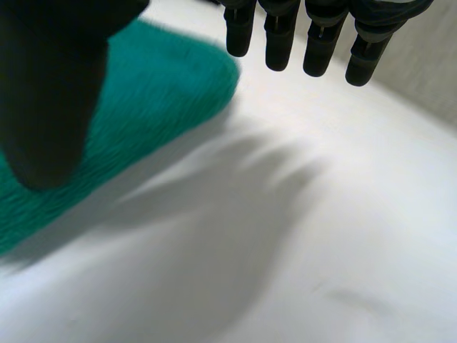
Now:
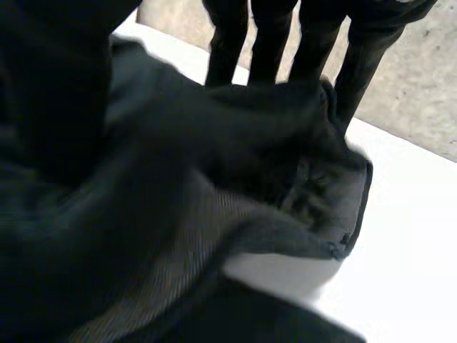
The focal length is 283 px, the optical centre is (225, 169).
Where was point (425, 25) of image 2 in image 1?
[447, 0]
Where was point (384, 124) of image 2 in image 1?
[395, 89]
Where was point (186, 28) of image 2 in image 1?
out of view
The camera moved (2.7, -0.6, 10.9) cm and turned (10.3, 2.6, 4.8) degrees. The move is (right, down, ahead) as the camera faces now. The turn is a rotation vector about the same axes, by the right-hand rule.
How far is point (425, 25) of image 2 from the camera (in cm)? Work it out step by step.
Match in image 1: (447, 0)
Lens distortion: small
Without the rotation = (447, 0) rotated by (-10.3, -2.6, -4.8) degrees = (398, 52)
Parallax in x = 398 - 425 = -27 px
Pixels from centre = 398 - 225 = 173 px
Depth = (focal length * move right - pixels from centre * move ahead) / parallax = (283 * 2.7 - 173 * 10.9) / (-27) = (764.1 - 1885.7) / (-27) = -1121.6 / (-27) = 41.5 cm
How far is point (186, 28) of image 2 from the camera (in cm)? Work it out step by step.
Match in image 1: out of view, so can't triangulate
Estimated depth ≈ 68.9 cm
